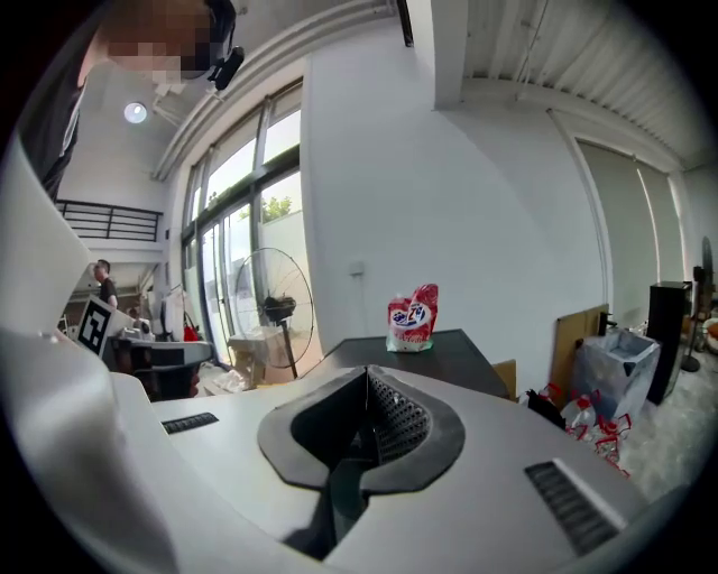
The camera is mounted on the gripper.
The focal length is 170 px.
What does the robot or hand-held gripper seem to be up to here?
It seems to be approaching a red and white packet on a dark table, perhaps to pick it up.
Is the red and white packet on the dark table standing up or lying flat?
Standing upright
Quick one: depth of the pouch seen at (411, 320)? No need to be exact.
0.59 m
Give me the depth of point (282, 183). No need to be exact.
1.69 m
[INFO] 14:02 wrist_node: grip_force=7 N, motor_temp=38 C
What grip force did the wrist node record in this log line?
The log line gives a grip force of 7 N.
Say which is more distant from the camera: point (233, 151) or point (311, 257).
Point (233, 151)
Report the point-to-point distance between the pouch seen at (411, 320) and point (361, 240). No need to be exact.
0.71 m
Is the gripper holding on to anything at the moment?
No, nothing
